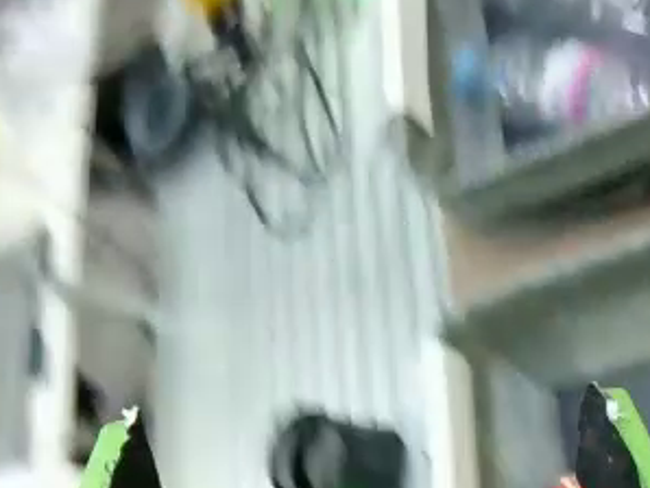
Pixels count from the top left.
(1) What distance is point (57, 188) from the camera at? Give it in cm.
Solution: ~98.5 cm.
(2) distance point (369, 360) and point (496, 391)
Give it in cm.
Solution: ~29.9 cm.
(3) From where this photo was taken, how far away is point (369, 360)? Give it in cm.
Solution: ~75.0 cm.
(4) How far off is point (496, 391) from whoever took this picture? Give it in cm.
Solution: ~45.8 cm.
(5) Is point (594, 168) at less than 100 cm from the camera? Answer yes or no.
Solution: Yes.
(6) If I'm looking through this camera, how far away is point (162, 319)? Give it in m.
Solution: ~0.971 m.
